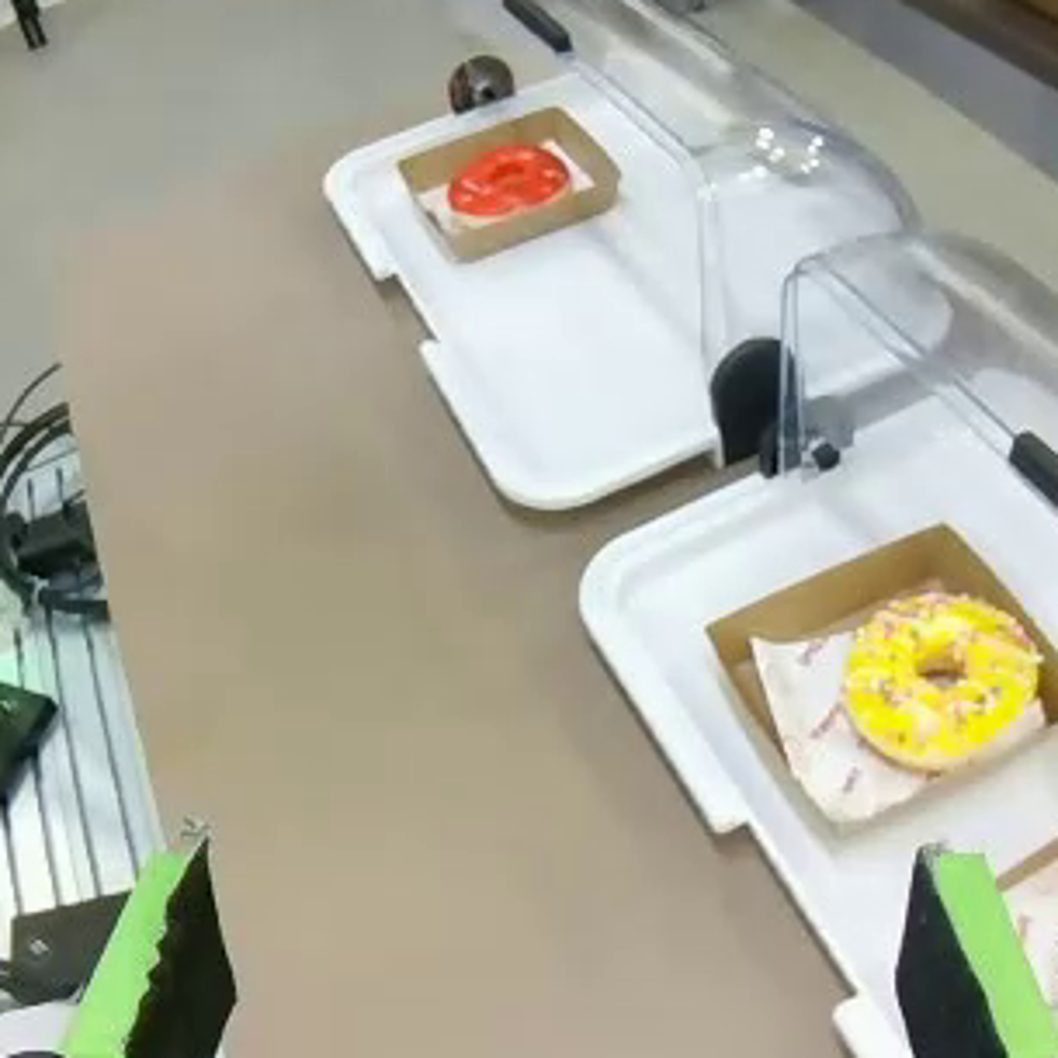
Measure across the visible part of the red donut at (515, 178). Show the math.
Actual size ≈ 9.2 cm
Edge pixels: (447, 198), (564, 163)
Size in the image = sqrt((564 - 447)^2 + (198 - 163)^2) = 122 px
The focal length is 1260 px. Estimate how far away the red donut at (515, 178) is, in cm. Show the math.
Distance = focal length * actual size / size in the image = 1260 * 9.2 / 122 = 95.0 cm
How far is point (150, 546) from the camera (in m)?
0.78
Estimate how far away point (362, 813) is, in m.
0.62
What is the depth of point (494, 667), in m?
0.66
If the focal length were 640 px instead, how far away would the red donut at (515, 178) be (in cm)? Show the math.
Distance = focal length * actual size / size in the image = 640 * 9.2 / 122 = 48.3 cm
